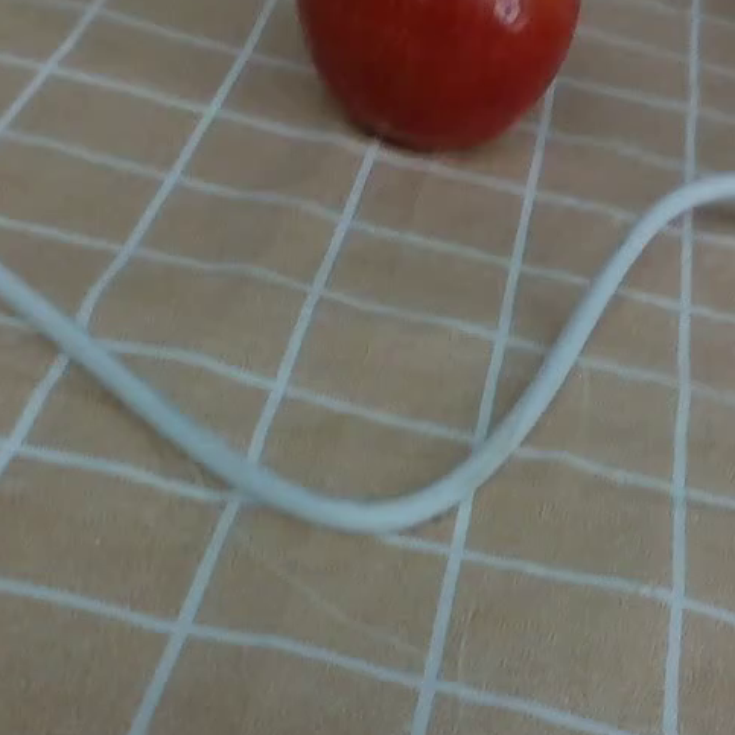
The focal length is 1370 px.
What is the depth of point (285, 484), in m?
0.28
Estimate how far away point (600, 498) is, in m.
0.30
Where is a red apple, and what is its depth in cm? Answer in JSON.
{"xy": [432, 25], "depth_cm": 35.6}
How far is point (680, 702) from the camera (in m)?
0.26
